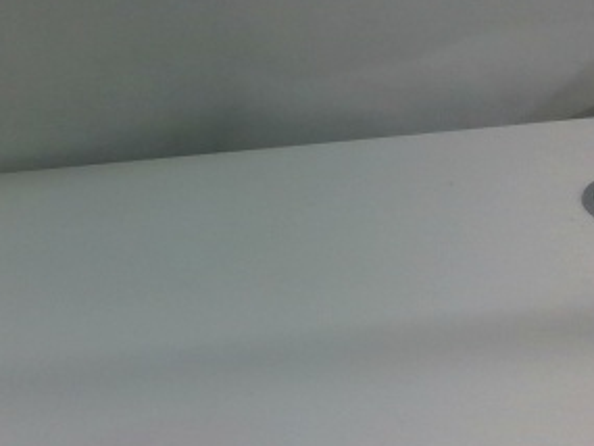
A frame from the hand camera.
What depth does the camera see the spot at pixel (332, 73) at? 59.2 centimeters
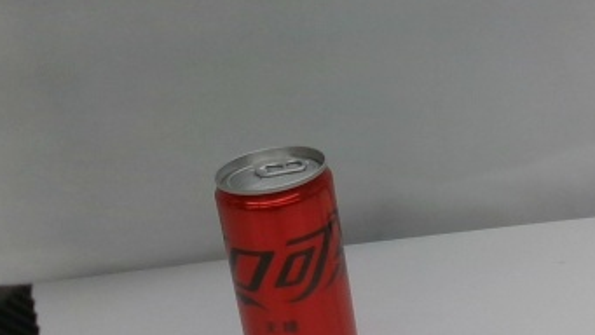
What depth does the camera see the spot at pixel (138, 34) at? 57.3 centimeters
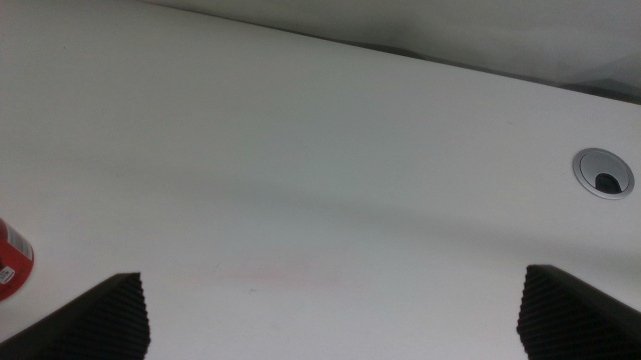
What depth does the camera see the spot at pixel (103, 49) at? 46.3 centimeters
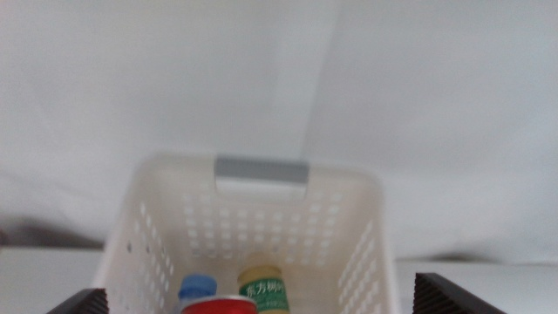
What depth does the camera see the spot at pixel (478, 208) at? 35.4 centimeters
